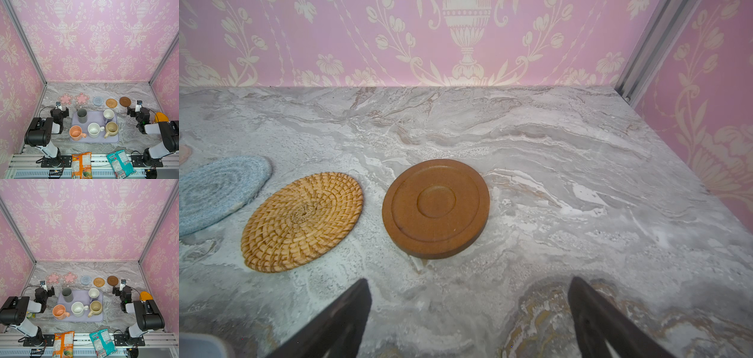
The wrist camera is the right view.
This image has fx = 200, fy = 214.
1. From the wrist camera view, how far is the wooden coaster at (436, 208) from the fingertips? No need to be exact. Write numbers in words.
one hundred twenty millimetres
